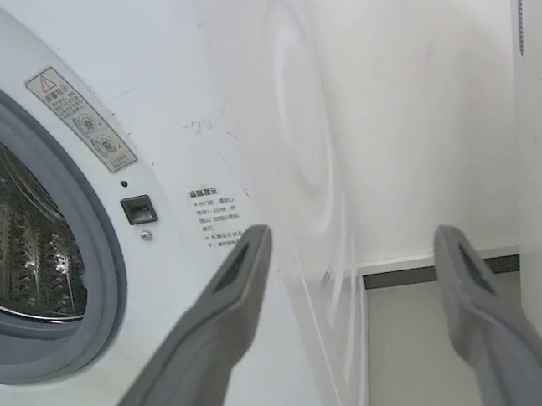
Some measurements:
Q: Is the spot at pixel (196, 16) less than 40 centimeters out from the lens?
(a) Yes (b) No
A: a
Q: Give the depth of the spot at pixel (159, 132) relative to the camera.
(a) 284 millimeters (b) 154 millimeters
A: a
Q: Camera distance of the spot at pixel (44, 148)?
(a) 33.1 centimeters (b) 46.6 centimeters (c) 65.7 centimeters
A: a
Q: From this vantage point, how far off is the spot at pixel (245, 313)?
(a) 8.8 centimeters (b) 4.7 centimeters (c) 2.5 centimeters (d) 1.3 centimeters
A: a
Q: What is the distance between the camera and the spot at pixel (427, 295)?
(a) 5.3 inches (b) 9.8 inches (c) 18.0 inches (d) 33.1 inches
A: d
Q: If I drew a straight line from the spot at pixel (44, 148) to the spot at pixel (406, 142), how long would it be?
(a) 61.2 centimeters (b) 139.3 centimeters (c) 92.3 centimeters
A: a
